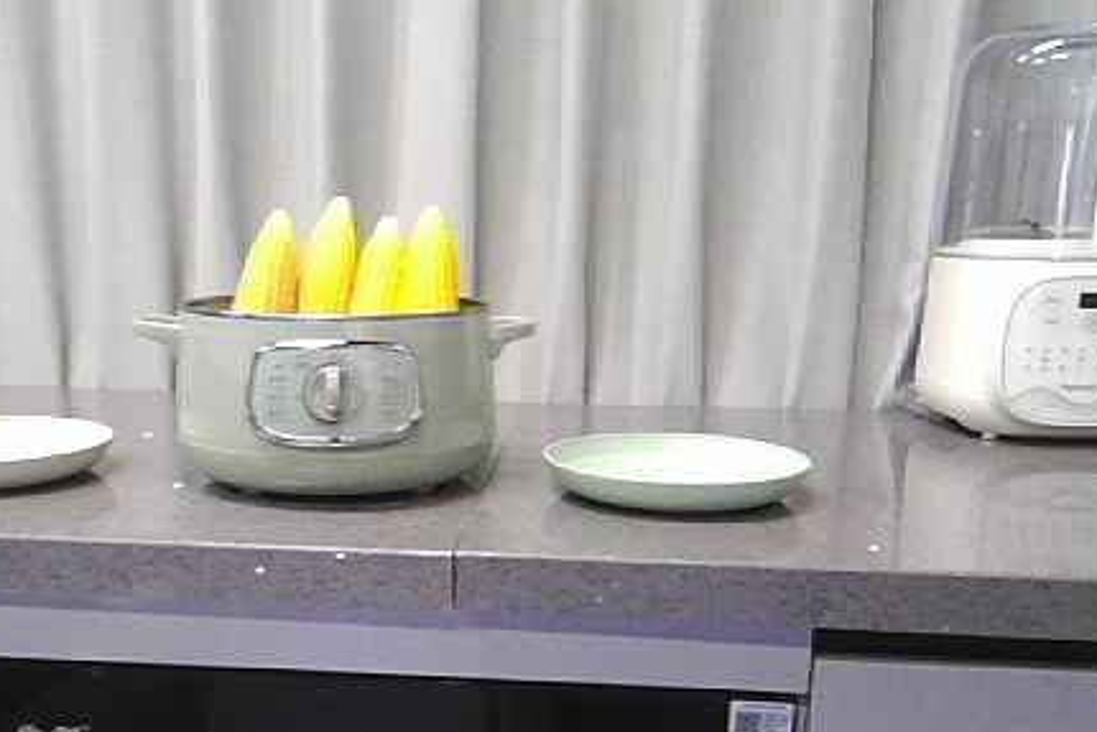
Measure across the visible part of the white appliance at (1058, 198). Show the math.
Actual span ~ 36.2 cm
Edges: (1042, 434), (1071, 29)
Span in pixels = sqrt((1071 - 1042)**2 + (434 - 29)**2) = 406 px
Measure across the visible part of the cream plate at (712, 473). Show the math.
Actual span ~ 17.6 cm
Edges: (554, 473), (804, 473)
Span in pixels = 804 - 554 = 250 px
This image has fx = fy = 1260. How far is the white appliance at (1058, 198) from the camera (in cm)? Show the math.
Depth = focal length * actual span / span in pixels = 1260 * 36.2 / 406 = 112.3 cm
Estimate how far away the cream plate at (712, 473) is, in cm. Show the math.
Depth = focal length * actual span / span in pixels = 1260 * 17.6 / 250 = 88.7 cm
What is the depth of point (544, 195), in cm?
136.1
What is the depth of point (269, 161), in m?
1.386
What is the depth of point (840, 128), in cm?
129.0
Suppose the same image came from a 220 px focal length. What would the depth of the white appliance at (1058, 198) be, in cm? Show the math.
Depth = focal length * actual span / span in pixels = 220 * 36.2 / 406 = 19.6 cm
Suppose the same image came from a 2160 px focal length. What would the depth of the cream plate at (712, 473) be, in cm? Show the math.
Depth = focal length * actual span / span in pixels = 2160 * 17.6 / 250 = 152.1 cm
